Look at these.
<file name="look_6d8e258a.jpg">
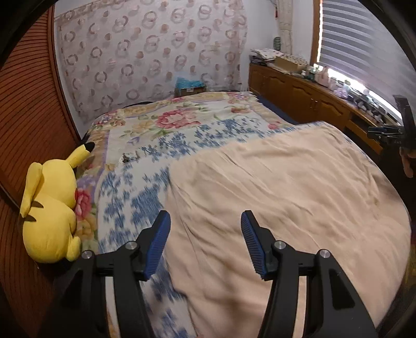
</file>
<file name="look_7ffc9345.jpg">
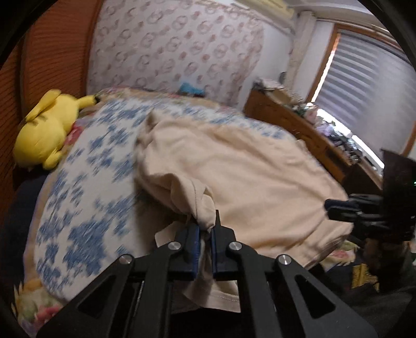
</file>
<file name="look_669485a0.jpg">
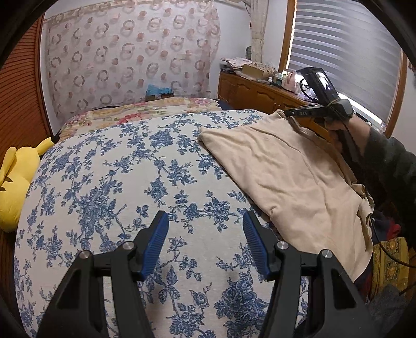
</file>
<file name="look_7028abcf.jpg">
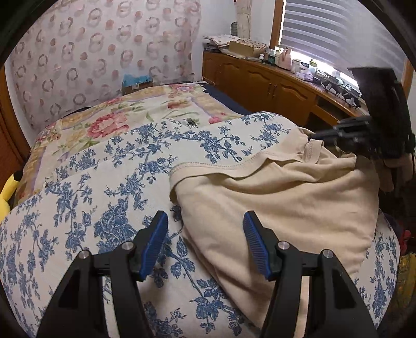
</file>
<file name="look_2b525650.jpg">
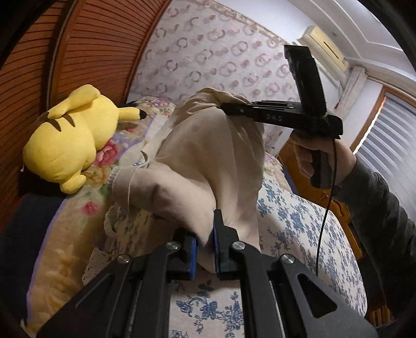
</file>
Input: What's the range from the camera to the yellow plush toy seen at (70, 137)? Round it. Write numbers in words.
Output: Twenty-eight centimetres
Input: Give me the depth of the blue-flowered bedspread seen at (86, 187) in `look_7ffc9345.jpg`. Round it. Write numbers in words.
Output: Seventeen centimetres
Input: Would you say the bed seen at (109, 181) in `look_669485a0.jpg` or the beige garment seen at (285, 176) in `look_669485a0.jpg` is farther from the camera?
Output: The beige garment
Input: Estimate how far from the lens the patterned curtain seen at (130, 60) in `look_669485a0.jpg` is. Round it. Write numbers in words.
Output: One hundred thirty-eight centimetres
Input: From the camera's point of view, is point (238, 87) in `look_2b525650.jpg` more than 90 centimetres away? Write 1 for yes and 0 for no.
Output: 1
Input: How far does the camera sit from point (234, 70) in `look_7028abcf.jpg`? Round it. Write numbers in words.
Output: One hundred forty-two centimetres
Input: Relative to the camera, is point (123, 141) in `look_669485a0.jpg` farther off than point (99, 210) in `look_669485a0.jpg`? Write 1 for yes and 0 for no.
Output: 1
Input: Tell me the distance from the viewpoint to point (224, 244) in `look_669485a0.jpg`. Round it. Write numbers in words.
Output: Sixteen centimetres
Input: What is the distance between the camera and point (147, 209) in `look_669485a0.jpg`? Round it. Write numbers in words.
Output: Nineteen centimetres
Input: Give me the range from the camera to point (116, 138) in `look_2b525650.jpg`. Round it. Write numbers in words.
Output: Fifty-one centimetres
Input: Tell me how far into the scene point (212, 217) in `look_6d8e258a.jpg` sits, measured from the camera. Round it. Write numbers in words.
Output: Nineteen centimetres
